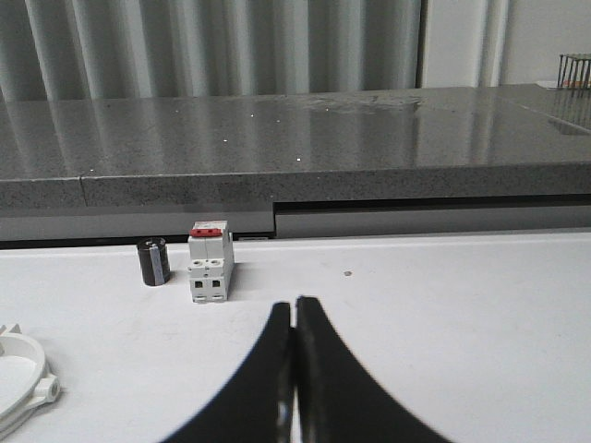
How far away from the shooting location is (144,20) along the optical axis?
1020mm

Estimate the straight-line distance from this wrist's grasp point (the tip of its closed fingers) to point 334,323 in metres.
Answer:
0.324

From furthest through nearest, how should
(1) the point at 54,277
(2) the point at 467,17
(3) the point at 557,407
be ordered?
(2) the point at 467,17 → (1) the point at 54,277 → (3) the point at 557,407

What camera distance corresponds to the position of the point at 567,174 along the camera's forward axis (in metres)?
0.526

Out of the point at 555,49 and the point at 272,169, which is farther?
the point at 555,49

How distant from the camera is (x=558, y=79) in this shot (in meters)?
0.986

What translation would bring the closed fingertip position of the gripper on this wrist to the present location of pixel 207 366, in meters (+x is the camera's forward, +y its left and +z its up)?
(0.268, 0.075, -0.099)

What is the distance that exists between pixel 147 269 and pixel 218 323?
110mm

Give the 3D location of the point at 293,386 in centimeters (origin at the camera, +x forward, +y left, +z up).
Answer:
(8.2, 0.0, -3.2)

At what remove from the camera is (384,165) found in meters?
0.544

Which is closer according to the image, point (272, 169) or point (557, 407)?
point (557, 407)

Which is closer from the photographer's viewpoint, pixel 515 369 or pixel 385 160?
pixel 515 369

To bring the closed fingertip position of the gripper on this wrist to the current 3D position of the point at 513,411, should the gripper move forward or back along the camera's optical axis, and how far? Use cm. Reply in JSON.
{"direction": "forward", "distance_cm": 21.2}

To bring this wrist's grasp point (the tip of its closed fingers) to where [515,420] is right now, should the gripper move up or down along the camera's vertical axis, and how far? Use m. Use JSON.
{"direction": "down", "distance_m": 0.115}

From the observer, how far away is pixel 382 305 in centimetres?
45.2

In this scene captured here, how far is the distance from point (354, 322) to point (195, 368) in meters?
0.150

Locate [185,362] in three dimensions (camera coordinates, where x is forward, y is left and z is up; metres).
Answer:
(0.391, 0.092, -0.130)

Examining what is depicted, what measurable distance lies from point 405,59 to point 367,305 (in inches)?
29.08

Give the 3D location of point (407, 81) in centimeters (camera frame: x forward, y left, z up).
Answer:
(104.1, -26.3, 29.5)

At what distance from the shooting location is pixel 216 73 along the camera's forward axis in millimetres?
1092

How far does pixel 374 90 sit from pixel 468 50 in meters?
0.217

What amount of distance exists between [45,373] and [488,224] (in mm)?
507

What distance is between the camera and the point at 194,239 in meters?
0.459

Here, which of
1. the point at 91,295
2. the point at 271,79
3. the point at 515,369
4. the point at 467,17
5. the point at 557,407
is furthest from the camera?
the point at 271,79

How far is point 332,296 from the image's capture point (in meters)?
0.469

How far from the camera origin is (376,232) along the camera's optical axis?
23.13 inches

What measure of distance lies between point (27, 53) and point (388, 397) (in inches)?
49.51
